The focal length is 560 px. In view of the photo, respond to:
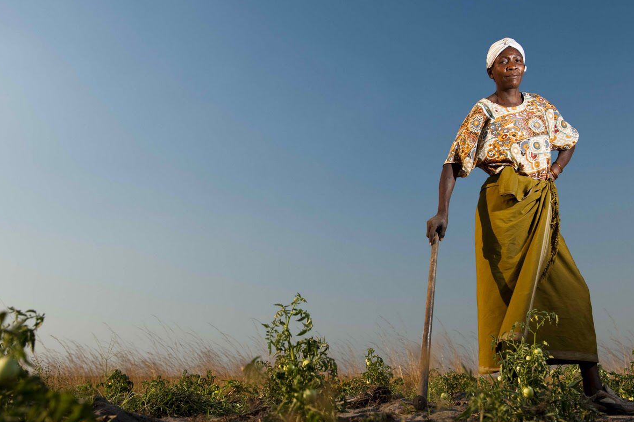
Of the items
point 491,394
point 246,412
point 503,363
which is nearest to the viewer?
point 491,394

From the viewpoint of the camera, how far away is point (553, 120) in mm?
4655

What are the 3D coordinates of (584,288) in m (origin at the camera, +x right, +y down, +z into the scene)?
(2.01, 0.58, 4.21)

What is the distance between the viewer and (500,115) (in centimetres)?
450

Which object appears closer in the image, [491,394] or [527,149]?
[491,394]

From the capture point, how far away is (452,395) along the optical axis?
4317 millimetres

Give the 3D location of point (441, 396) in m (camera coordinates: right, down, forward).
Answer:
(0.79, 1.17, 3.59)

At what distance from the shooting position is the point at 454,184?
4.47 meters

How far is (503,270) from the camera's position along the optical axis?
4183mm

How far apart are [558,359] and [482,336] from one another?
1.81 feet

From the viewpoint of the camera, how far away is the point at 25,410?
1478mm

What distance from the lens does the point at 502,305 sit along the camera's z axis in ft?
13.7

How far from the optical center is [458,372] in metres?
5.72

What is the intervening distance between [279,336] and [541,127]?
10.1 ft

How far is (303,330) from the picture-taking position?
2504mm

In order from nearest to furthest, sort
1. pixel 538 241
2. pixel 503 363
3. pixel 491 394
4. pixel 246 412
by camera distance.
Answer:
pixel 491 394
pixel 503 363
pixel 246 412
pixel 538 241

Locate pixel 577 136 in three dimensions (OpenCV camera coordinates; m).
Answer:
(2.21, -0.64, 4.71)

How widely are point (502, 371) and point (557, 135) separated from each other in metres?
2.64

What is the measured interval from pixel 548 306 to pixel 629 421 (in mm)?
908

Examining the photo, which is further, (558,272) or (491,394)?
(558,272)

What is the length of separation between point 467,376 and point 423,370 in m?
1.28

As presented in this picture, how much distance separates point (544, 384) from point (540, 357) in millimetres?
152

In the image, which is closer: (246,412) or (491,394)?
(491,394)
